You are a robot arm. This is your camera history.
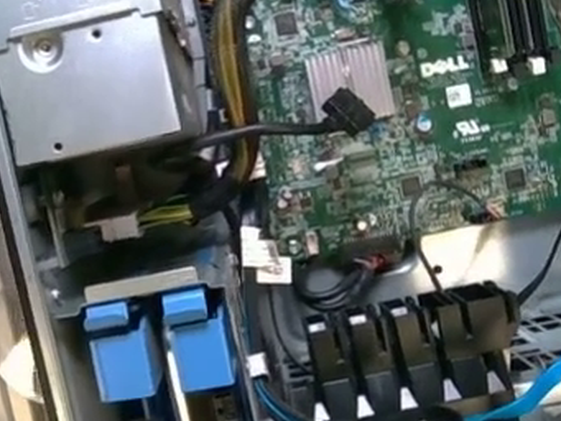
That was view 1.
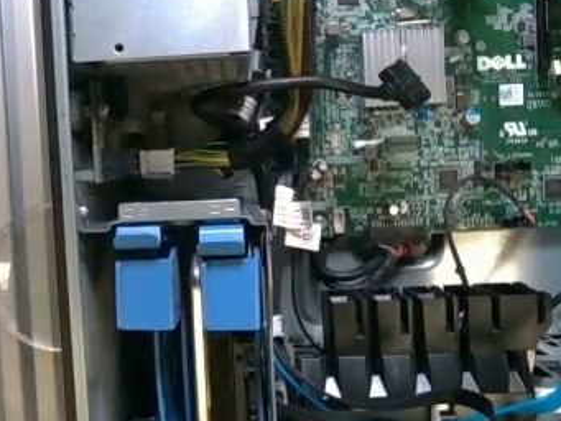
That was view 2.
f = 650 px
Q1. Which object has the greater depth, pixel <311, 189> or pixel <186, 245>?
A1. pixel <311, 189>

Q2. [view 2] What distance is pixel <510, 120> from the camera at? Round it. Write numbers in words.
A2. thirty-eight centimetres

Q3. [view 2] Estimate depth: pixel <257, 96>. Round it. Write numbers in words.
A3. thirty-seven centimetres

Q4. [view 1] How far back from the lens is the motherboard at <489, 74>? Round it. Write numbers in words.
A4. thirty-nine centimetres

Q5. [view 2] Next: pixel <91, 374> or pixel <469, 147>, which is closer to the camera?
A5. pixel <91, 374>

